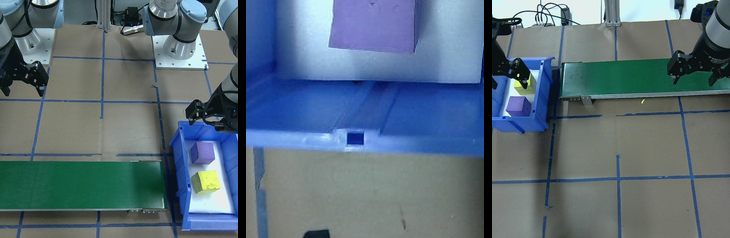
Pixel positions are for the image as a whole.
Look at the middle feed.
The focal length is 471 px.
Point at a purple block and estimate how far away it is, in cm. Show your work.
Position in the image: (373, 9)
Edges: (333, 4), (417, 11)
Size in pixels = sqrt((417 - 333)**2 + (11 - 4)**2) = 84 px
True size ~ 5.6 cm
Depth = focal length * true size / size in pixels = 471 * 5.6 / 84 = 31.4 cm
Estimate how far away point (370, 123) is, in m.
0.311
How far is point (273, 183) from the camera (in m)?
0.434
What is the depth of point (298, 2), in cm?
36.9
